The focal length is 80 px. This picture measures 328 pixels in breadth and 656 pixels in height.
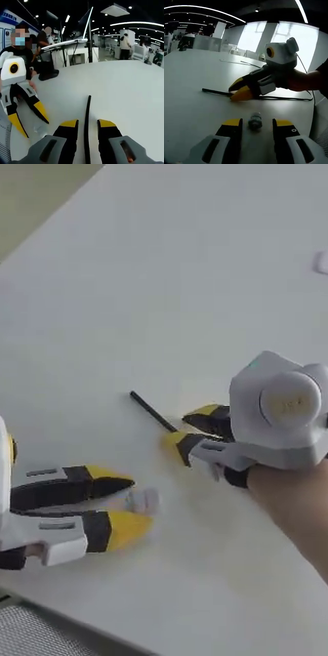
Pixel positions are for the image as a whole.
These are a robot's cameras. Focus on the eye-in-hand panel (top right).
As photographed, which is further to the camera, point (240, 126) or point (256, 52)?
point (256, 52)

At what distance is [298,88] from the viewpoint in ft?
0.57

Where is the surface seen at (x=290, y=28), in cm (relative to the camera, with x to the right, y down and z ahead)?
(162.5, -211.7, 214.5)

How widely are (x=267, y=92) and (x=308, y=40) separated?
2.86 meters

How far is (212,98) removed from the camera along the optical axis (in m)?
0.16

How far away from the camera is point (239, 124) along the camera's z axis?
86 mm

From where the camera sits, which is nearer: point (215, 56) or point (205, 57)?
point (205, 57)

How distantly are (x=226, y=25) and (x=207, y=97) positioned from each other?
7.36 m

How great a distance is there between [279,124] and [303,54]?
2.73 m

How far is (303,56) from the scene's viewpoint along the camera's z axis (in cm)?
192.3

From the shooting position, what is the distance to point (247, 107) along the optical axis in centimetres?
16.5

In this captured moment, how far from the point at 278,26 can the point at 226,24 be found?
4800 millimetres

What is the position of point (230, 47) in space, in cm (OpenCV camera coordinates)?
(-68.4, -141.7, 297.9)

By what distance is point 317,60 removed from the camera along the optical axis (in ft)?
4.96

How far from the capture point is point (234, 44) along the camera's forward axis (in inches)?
198.15

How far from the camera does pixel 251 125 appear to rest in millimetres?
110

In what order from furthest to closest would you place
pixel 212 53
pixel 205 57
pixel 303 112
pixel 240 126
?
1. pixel 212 53
2. pixel 205 57
3. pixel 303 112
4. pixel 240 126

